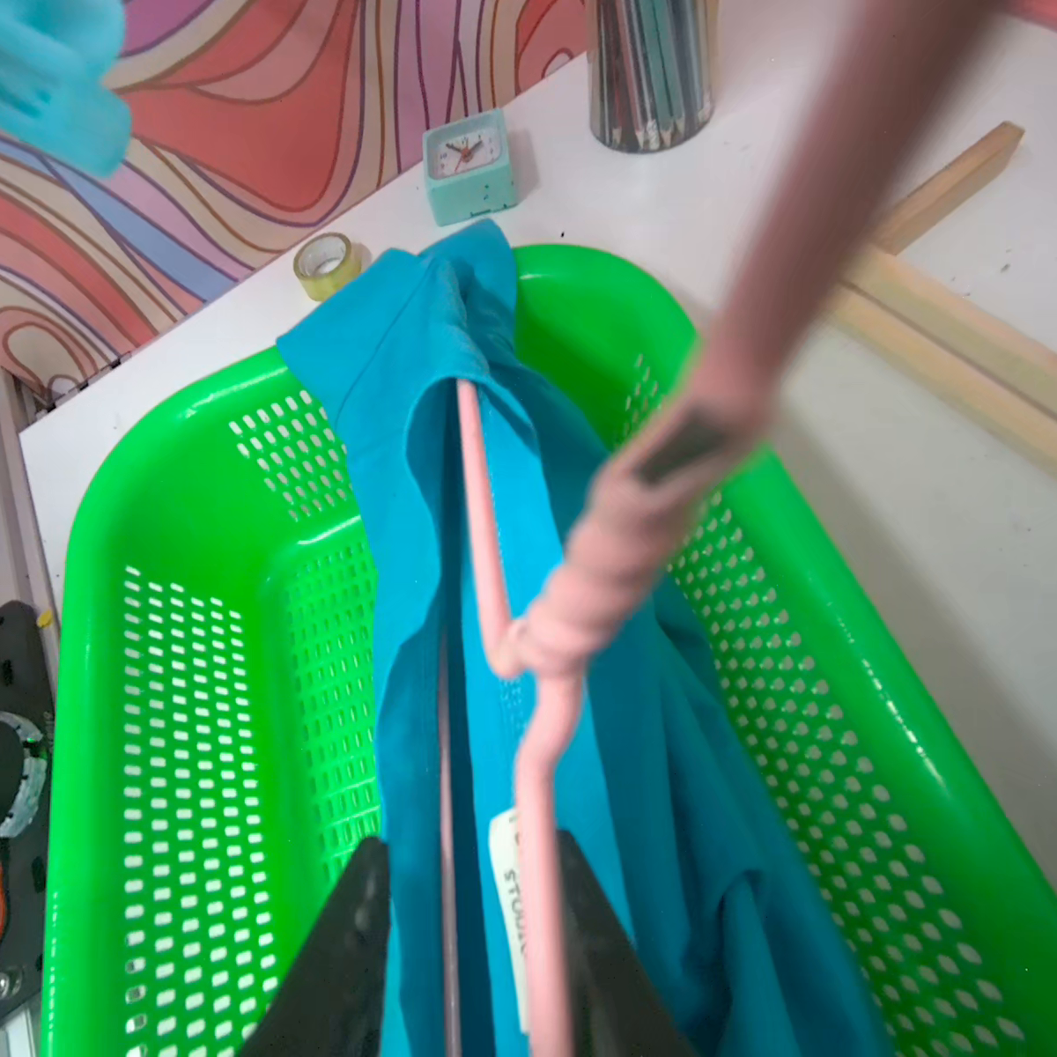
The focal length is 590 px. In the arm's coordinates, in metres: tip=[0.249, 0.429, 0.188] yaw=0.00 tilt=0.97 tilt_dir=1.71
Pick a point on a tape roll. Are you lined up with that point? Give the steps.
Tape roll: at (328, 262)
Going straight down, the gripper lands at: (568, 871)
Gap right in the picture ≈ -0.143 m
Gap up in the picture ≈ 0.357 m
Picture right, in the arm's axes = (cos(yaw), sin(yaw)) = (cos(0.00), sin(0.00)) = (1.000, 0.000)
Picture up, in the arm's axes = (-sin(yaw), cos(yaw)) = (0.000, 1.000)
Move = gap right · picture right + gap up · picture up = -0.143 · (1.000, 0.000) + 0.357 · (0.000, 1.000) = (-0.143, 0.357) m
New position = tip + move = (0.249, 0.429) + (-0.143, 0.357) = (0.106, 0.786) m
Distance to move = √((-0.143)² + 0.357²) = 0.385 m
Lined up (within 0.02 m)? 0.385 ≥ 0.02, so no
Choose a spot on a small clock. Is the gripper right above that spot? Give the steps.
Small clock: at (467, 173)
Going straight down, the gripper lands at: (568, 871)
Gap right in the picture ≈ -0.037 m
Gap up in the picture ≈ 0.387 m
Picture right, in the arm's axes = (cos(yaw), sin(yaw)) = (cos(0.00), sin(0.00)) = (1.000, 0.000)
Picture up, in the arm's axes = (-sin(yaw), cos(yaw)) = (0.000, 1.000)
Move = gap right · picture right + gap up · picture up = -0.037 · (1.000, 0.000) + 0.387 · (0.000, 1.000) = (-0.037, 0.387) m
New position = tip + move = (0.249, 0.429) + (-0.037, 0.387) = (0.212, 0.816) m
Distance to move = √((-0.037)² + 0.387²) = 0.389 m
Lined up (within 0.02 m)? 0.389 ≥ 0.02, so no
